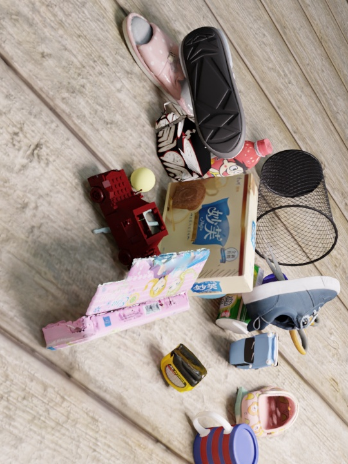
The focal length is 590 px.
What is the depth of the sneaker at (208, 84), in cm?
112.5
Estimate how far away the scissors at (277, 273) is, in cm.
116.0
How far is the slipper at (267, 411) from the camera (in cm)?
108.2
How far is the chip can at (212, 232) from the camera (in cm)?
106.5
